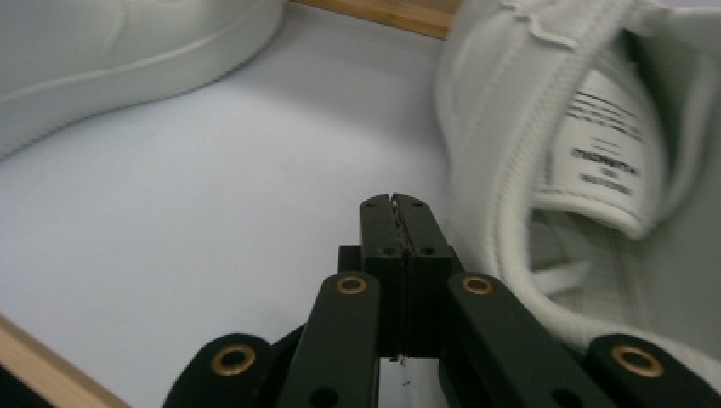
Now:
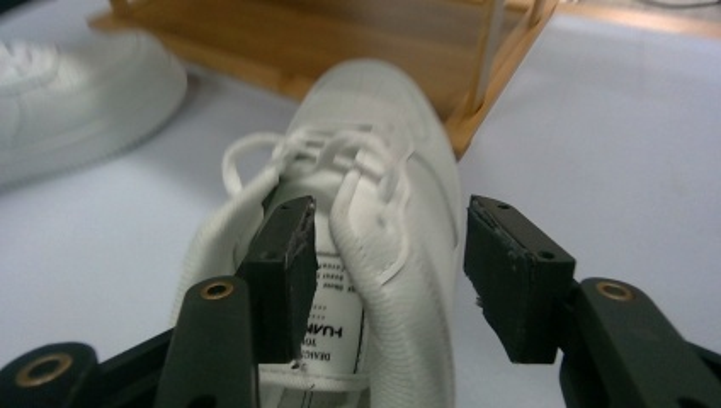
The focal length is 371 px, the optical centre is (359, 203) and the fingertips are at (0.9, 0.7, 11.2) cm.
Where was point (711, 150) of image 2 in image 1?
out of view
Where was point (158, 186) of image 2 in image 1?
[277, 112]
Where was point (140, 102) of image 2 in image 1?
[245, 20]
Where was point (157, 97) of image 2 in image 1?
[259, 17]
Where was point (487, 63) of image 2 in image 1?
out of view
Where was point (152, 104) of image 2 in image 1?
[254, 23]
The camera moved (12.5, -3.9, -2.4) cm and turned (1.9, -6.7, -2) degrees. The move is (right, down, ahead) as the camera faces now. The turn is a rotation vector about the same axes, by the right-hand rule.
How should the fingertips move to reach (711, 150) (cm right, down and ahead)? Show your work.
Same point in image 1: out of view, so can't triangulate
Depth ≈ 23.8 cm
Right of the camera ≈ 22.8 cm
Down from the camera ≈ -3.4 cm
From the fingertips = (right, down, depth) - fingertips = (22.8, -3.4, 23.8) - (0.9, 0.7, 11.2) = (21.9, -4.1, 12.6) cm
Between the fingers? no
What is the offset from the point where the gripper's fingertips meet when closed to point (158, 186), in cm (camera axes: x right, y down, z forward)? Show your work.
Same point in image 1: (277, 112)
Lens distortion: small
Without the rotation = (277, 112) rotated by (-1.9, 6.7, 2) degrees = (325, 124)
Parallax in x = 325 - 158 = 167 px
Pixels from centre = 325 - 359 = -34 px
Depth = (focal length · move right - pixels from centre · move ahead) / parallax = (371 · 12.5 - (-34) · (-2.4)) / 167 = (4637.5 - 81.6) / 167 = 4555.9 / 167 = 27.3 cm
Right of the camera = (x - centre x) · depth / focal length = (158 - 359) · 27.3 / 371 = -14.8 cm
Down from the camera = (y - centre y) · depth / focal length = (186 - 203) · 27.3 / 371 = -1.3 cm
From the fingertips = (right, down, depth) - fingertips = (-14.8, -1.3, 27.3) - (0.9, 0.7, 11.2) = (-15.7, -2.0, 16.1) cm
Between the fingers? no
